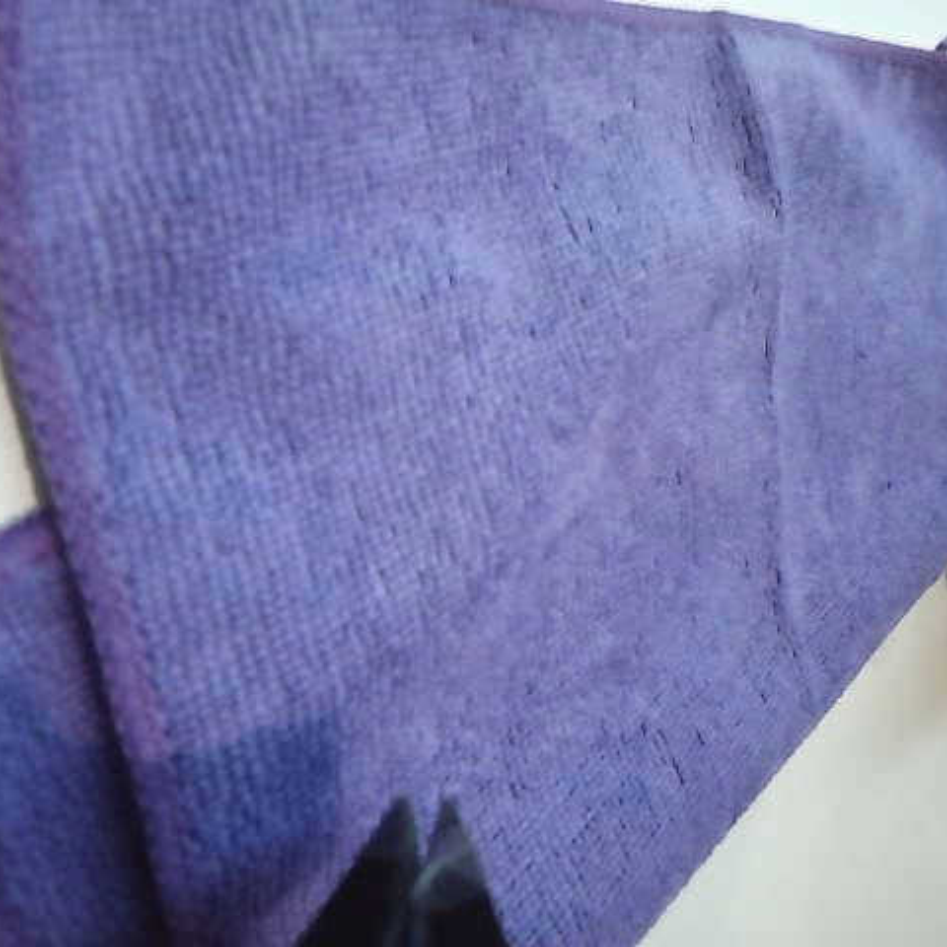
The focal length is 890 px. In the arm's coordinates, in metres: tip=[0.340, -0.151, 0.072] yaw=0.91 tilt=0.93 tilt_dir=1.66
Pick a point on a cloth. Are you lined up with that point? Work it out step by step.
Cloth: at (508, 385)
Where the gripper would land, going straight down: (273, 775)
Gap right in the image ≈ 0.039 m
Gap up in the image ≈ 0.056 m
Image right, in the arm's axes = (cos(yaw), sin(yaw)) = (cos(0.91), sin(0.91)) = (0.614, 0.790)
Image up, in the arm's axes = (-sin(yaw), cos(yaw)) = (-0.790, 0.614)
Move = gap right × image right + gap up × image up = 0.039 × (0.614, 0.790) + 0.056 × (-0.790, 0.614) = (-0.020, 0.065) m
New position = tip + move = (0.340, -0.151) + (-0.020, 0.065) = (0.320, -0.086) m
Length of the move = √((-0.020)² + 0.065²) = 0.068 m
Lined up (within 0.02 m)? 0.068 ≥ 0.02, so no
